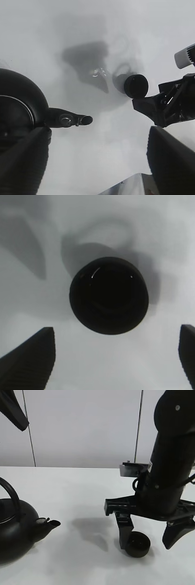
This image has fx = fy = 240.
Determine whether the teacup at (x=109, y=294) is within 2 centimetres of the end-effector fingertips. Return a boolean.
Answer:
False
